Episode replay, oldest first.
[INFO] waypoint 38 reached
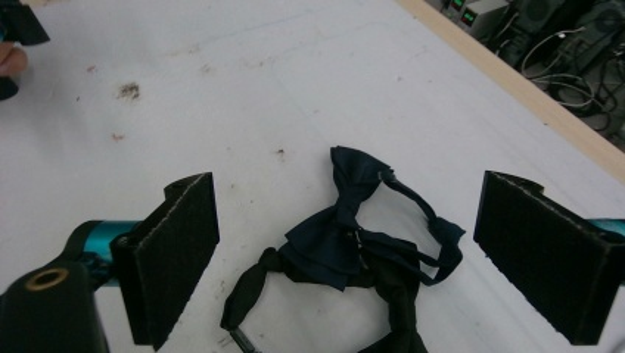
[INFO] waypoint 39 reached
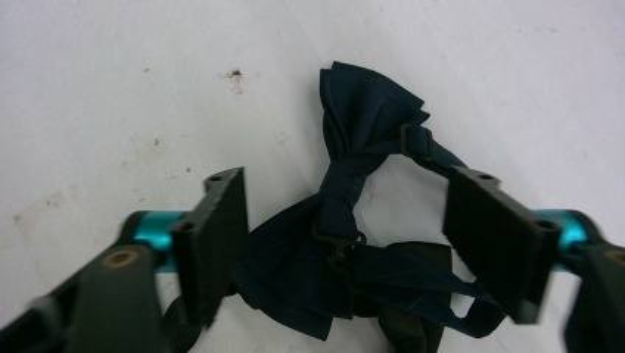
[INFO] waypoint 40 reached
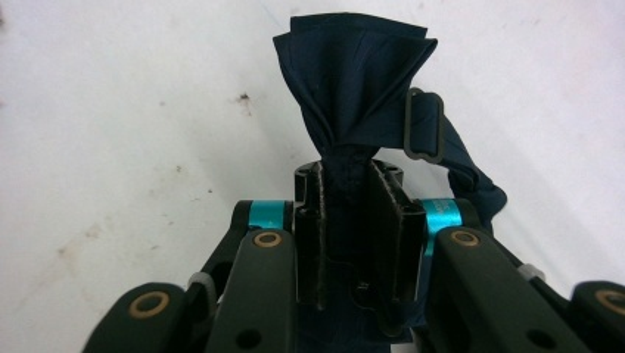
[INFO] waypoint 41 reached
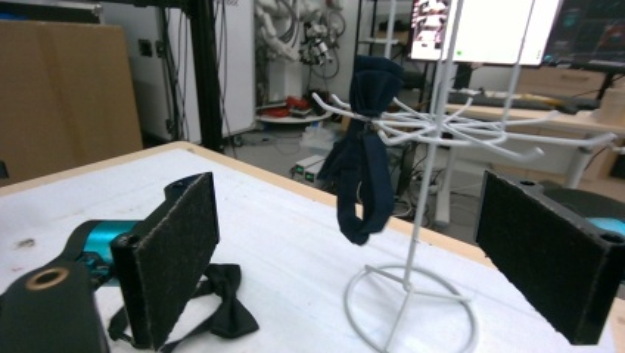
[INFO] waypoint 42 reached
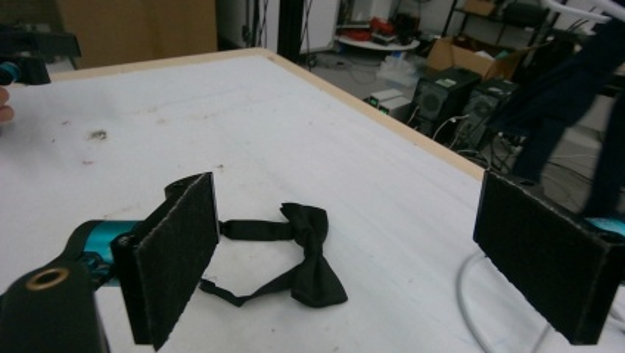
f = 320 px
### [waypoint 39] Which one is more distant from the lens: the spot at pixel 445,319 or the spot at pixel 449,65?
the spot at pixel 449,65

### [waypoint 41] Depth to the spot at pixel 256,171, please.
69.5 cm

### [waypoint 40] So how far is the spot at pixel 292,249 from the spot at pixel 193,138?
12.2 cm

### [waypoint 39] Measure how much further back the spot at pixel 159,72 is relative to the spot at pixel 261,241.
2.8 cm

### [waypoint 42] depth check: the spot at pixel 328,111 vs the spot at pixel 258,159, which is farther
the spot at pixel 328,111

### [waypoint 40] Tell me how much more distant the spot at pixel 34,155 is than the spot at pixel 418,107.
7.5 cm

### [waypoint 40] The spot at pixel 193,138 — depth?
16.8 cm

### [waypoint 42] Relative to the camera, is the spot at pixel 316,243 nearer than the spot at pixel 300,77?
yes

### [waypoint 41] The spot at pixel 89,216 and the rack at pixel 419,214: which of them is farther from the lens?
the spot at pixel 89,216

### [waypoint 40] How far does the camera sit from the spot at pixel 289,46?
9.3 cm

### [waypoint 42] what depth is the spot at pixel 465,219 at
33.5 cm

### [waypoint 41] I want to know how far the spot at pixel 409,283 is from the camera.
33.3 cm

